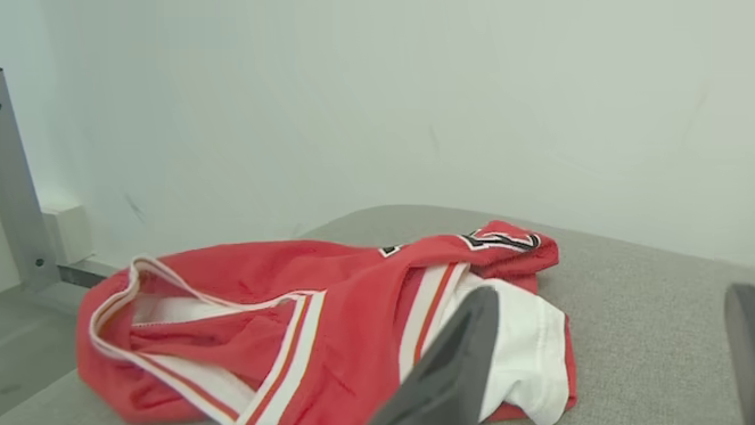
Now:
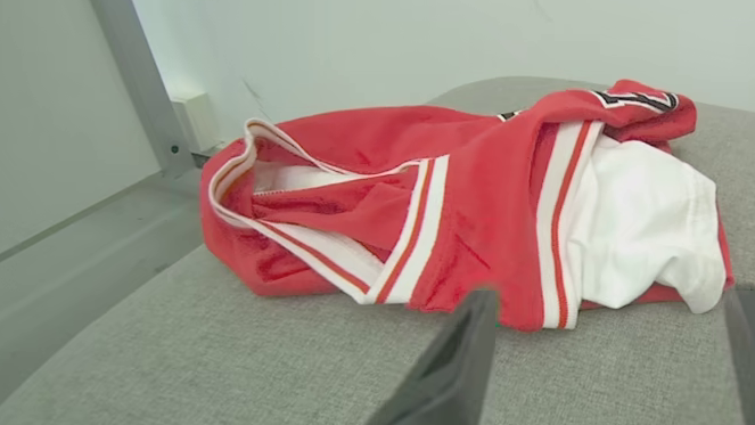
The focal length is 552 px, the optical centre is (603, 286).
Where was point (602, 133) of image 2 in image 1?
[467, 272]
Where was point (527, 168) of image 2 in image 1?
[393, 307]
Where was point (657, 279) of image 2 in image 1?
[505, 400]
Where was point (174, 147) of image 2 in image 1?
[39, 260]
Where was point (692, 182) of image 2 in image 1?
[544, 313]
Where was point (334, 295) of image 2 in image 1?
[203, 423]
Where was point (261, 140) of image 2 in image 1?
[144, 274]
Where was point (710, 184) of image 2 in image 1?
[559, 314]
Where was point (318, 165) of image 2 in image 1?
[199, 297]
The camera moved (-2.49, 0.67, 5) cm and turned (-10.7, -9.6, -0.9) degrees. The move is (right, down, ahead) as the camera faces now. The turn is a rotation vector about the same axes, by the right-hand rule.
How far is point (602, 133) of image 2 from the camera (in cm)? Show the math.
Same point in image 1: (467, 272)
Lens distortion: small
Without the rotation = (467, 272) rotated by (10.7, 9.6, 0.9) degrees = (561, 167)
Shift in x = 561 − 602 = -41 px
Pixels from centre = 561 − 603 = -42 px
Depth = (focal length × move right − pixels from centre × move ahead) / shift = (552 × (-2.49) − (-42) × 5) / (-41) = (-1374.48 − (-210)) / (-41) = -1164.48 / (-41) = 28.4 cm
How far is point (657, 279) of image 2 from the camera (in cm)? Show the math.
Same point in image 1: (505, 400)
Lens distortion: small
Without the rotation = (505, 400) rotated by (10.7, 9.6, 0.9) degrees = (599, 293)
Shift in x = 599 − 657 = -58 px
Pixels from centre = 599 − 603 = -4 px
Depth = (focal length × move right − pixels from centre × move ahead) / shift = (552 × (-2.49) − (-4) × 5) / (-58) = (-1374.48 − (-20)) / (-58) = -1354.48 / (-58) = 23.4 cm
